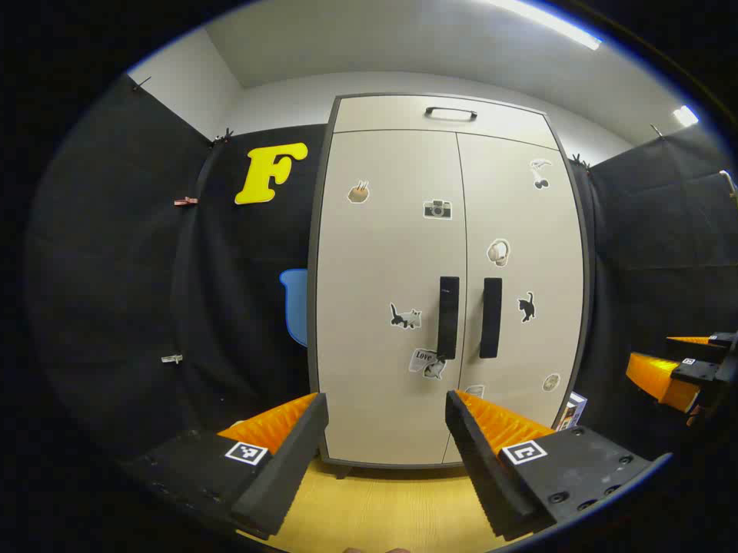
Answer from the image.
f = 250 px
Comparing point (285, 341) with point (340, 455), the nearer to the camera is point (340, 455).
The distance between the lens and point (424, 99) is 42.3 cm.
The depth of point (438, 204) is 39.4 cm.
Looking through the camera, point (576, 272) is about 32.4 cm away.
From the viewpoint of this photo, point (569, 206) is 33.1 cm away.
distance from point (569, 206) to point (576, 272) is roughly 14.2 cm
